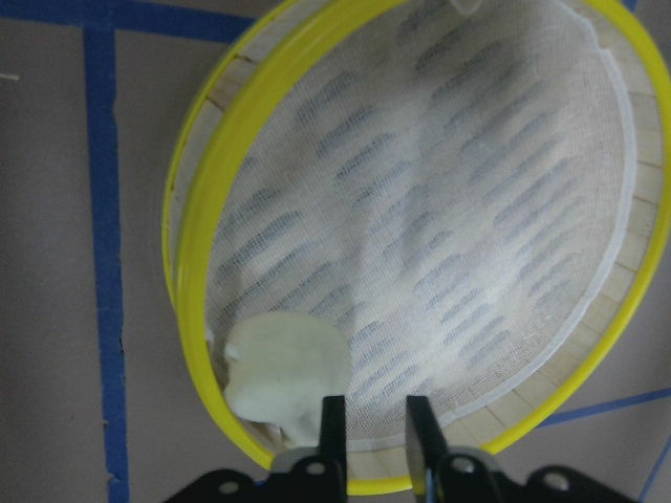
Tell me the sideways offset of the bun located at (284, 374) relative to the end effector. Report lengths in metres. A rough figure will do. left by 0.03 meters
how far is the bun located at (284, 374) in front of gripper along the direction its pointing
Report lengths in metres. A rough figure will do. about 0.03 meters
